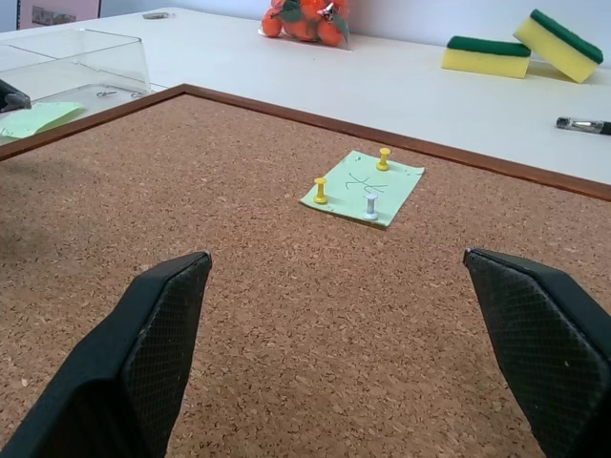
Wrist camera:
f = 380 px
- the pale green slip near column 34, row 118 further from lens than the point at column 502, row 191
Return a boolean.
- True
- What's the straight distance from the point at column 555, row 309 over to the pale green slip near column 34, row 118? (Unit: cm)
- Around 36.4 cm.
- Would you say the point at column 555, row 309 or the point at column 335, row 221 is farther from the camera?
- The point at column 335, row 221.
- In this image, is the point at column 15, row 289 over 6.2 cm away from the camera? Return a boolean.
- True
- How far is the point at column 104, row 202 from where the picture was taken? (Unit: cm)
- Around 20.1 cm.
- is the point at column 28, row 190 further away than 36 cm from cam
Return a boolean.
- False
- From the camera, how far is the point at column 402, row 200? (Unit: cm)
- Around 20.7 cm.
